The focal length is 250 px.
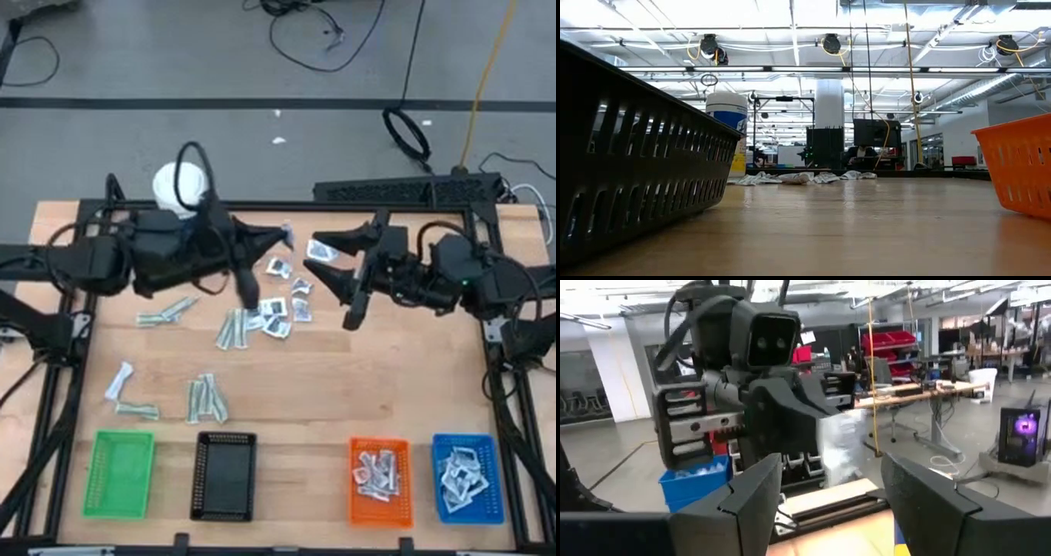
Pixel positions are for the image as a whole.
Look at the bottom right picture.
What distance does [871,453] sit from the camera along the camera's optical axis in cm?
293.3

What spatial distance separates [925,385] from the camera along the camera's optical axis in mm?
2558

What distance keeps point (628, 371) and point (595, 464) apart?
7.756 ft

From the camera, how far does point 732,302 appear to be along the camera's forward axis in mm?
238

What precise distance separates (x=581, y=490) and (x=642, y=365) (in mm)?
5706

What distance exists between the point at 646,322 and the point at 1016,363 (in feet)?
25.25

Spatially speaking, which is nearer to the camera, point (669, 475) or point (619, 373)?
point (669, 475)

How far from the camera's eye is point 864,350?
14.833 ft

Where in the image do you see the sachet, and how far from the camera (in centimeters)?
(840, 445), 14.5 centimeters

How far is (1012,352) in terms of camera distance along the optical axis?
201.56 inches

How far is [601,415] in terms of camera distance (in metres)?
5.16

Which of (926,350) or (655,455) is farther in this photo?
(926,350)

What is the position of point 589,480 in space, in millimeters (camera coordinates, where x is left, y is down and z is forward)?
(2697, 757, 3072)

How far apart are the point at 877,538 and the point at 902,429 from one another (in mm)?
3200

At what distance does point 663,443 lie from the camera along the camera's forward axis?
155 millimetres

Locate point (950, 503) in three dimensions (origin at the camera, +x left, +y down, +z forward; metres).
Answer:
(-0.036, 0.021, 0.062)

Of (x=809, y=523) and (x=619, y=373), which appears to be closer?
(x=809, y=523)

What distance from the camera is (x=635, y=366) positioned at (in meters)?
5.16
